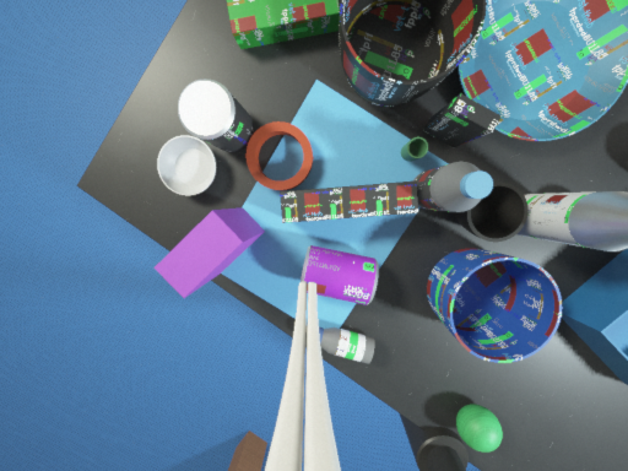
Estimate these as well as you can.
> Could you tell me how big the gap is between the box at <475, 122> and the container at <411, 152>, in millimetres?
24 millimetres
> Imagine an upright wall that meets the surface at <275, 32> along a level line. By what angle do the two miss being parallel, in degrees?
0°
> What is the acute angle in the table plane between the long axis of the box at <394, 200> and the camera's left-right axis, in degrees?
4°
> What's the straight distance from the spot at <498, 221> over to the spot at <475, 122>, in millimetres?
171 millimetres
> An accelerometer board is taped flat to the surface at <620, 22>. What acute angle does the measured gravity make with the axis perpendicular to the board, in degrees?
43°
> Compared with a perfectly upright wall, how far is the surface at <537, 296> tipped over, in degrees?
2°
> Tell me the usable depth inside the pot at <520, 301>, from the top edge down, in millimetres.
96 millimetres
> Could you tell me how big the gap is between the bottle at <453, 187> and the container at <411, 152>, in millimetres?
22 millimetres
